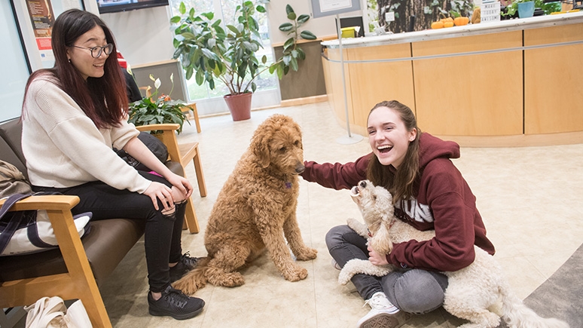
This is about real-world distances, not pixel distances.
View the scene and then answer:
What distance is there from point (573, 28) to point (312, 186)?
2595 millimetres

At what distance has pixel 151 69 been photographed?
8.01 metres

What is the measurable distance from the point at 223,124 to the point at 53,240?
18.5 ft

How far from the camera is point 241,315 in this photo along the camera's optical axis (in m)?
2.10

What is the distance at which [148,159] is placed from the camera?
2.33 metres

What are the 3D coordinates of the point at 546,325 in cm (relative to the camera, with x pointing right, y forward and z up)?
(92, 154, -58)

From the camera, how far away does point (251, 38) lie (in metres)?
7.64

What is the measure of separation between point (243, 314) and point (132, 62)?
6.96 metres

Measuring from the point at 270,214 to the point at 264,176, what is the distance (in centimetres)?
20

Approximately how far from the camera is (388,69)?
4516 millimetres

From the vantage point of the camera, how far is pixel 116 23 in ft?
25.5

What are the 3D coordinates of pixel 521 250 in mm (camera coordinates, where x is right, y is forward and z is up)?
(1250, 2330, -470)

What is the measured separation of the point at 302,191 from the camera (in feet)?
12.1

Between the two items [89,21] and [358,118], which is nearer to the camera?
[89,21]

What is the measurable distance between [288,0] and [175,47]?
2238 millimetres

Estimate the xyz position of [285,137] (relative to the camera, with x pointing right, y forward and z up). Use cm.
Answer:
(-3, 218, 13)

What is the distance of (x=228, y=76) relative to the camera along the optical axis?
8.03 m

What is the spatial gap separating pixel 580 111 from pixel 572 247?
207 cm

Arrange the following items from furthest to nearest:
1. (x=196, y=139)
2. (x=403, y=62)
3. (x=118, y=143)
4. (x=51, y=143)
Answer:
(x=196, y=139) → (x=403, y=62) → (x=118, y=143) → (x=51, y=143)

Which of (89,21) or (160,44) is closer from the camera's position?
(89,21)

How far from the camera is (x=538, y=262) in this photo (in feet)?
7.21

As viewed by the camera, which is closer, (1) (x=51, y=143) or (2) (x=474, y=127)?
(1) (x=51, y=143)

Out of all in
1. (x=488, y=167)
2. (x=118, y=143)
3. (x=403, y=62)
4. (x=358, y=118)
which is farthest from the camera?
(x=358, y=118)
